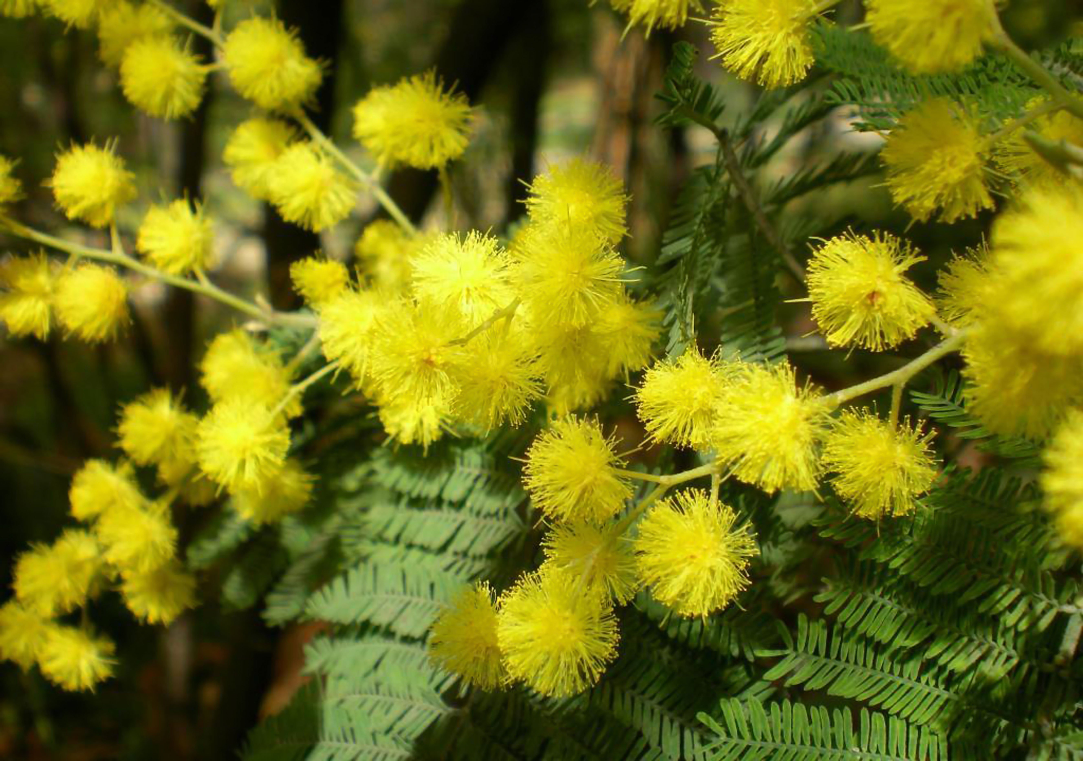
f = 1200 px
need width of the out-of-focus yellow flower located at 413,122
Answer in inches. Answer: That'd be about 0.4in.
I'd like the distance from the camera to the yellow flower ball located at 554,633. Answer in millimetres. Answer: I'd say 85mm.
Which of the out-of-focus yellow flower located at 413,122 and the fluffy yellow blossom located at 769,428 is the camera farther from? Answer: Probably the out-of-focus yellow flower.
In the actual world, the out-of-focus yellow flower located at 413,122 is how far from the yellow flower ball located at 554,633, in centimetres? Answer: It comes to 5.5cm.
